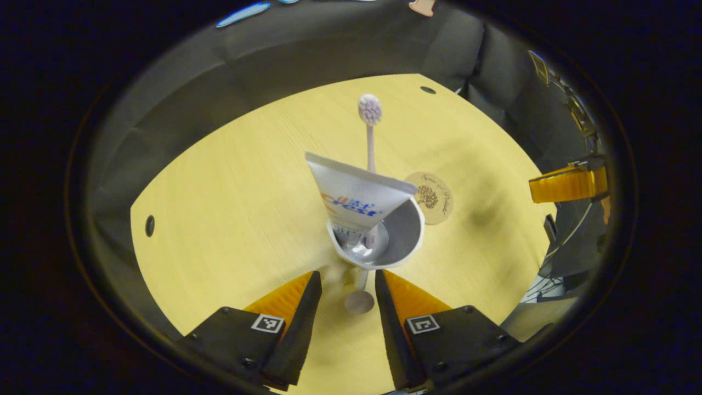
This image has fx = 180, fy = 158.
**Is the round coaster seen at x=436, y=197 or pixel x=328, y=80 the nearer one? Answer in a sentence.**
Between the round coaster seen at x=436, y=197 and pixel x=328, y=80, the lens is nearest to the round coaster seen at x=436, y=197.

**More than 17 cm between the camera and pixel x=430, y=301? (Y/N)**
N.

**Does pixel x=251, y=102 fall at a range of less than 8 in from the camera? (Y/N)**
N.

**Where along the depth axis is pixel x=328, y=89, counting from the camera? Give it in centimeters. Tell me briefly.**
Along the camera's viewing axis, pixel x=328, y=89 is 38.6 cm out.

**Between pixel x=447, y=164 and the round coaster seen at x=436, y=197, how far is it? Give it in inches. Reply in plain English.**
Straight-line distance, the round coaster seen at x=436, y=197 to pixel x=447, y=164: 3.5 in.

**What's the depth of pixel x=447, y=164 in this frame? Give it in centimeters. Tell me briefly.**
The depth of pixel x=447, y=164 is 27.8 cm.

